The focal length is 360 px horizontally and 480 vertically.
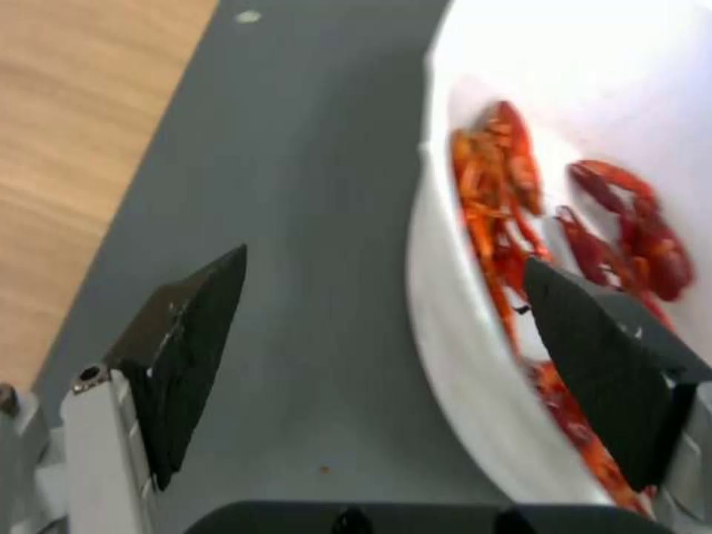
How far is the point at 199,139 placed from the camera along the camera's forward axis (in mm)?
224

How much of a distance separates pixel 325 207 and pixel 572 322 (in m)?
0.154

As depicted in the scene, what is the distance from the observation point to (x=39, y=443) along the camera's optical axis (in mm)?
75

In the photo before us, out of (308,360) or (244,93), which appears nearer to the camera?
(308,360)

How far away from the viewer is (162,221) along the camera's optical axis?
204mm

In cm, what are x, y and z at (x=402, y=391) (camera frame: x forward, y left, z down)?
(20.3, -2.7, 5.2)

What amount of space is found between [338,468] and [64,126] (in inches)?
8.50

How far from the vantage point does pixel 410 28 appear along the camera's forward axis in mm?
292

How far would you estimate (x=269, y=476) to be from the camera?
17.8 centimetres

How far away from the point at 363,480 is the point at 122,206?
0.571ft

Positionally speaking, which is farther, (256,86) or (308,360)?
(256,86)

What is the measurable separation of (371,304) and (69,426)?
0.529 ft

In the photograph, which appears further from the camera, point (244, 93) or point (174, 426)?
point (244, 93)

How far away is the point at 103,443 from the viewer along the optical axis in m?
0.063

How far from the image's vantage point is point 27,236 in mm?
187

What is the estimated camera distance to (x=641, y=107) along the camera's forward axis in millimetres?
220

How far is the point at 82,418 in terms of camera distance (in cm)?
6.7

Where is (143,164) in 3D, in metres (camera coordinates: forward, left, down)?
(0.211, 0.125, -0.046)

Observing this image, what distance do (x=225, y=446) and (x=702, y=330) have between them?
0.285 metres

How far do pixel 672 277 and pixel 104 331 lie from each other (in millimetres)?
326

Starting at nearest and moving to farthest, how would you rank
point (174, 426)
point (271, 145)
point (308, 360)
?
point (174, 426), point (308, 360), point (271, 145)

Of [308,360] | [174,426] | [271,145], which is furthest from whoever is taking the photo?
[271,145]

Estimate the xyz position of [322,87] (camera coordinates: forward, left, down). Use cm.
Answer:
(25.5, 2.3, -9.6)
